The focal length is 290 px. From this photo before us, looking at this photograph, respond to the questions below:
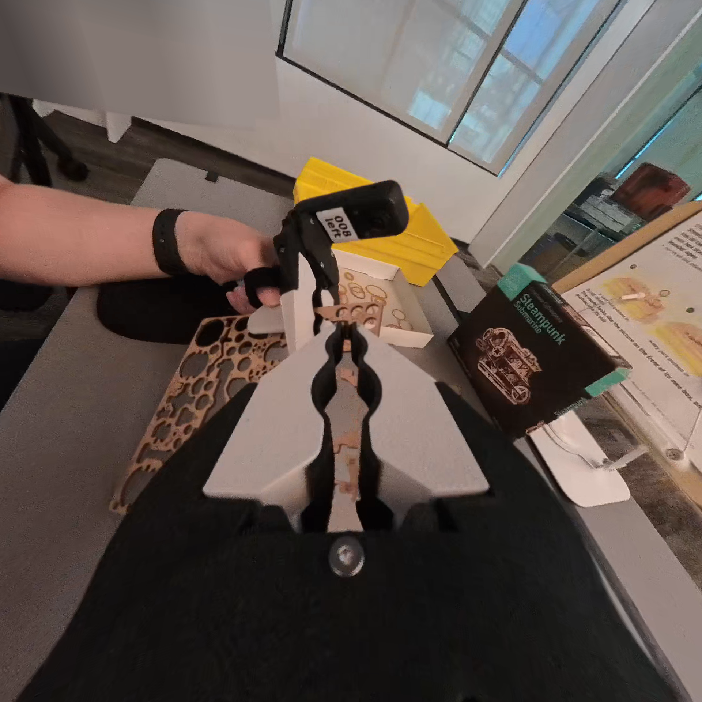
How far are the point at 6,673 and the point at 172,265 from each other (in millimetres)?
285

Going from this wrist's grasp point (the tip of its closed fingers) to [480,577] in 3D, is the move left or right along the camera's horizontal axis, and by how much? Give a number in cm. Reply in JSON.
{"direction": "right", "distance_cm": 2.2}

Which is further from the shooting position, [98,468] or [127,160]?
[127,160]

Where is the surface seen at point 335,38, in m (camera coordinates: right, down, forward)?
(-0.110, -2.209, 2.080)

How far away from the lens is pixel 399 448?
7.3 centimetres

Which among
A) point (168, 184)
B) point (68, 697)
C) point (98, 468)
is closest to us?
point (68, 697)

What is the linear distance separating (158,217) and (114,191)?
72.03 inches

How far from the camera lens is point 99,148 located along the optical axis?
1.770m

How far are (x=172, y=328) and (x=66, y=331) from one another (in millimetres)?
85

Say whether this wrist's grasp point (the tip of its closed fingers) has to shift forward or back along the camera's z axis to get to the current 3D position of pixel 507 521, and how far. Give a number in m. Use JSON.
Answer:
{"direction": "back", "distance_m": 0.095}

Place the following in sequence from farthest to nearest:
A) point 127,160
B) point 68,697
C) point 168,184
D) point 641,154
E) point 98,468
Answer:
1. point 641,154
2. point 127,160
3. point 168,184
4. point 98,468
5. point 68,697

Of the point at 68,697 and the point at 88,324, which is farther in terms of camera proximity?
the point at 88,324

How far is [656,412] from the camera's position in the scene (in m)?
0.329

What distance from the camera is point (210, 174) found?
58.2cm

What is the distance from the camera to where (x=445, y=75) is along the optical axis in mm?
2359

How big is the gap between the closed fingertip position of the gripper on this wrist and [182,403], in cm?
17.3

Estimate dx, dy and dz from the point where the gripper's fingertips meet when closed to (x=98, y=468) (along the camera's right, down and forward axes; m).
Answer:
(-0.186, 0.100, 0.066)

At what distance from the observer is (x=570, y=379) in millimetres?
348

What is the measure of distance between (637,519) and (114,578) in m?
0.630

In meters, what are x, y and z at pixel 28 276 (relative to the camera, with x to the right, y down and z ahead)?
(-0.323, -0.075, 0.296)

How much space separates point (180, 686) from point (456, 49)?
10.932ft

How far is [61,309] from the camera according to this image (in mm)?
1050

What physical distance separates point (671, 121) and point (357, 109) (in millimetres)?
3255

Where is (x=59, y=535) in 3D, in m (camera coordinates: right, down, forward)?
(-0.187, 0.119, 0.189)

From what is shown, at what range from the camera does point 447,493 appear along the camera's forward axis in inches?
2.51

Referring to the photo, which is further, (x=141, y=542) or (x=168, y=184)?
(x=168, y=184)

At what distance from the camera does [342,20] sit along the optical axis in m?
2.025
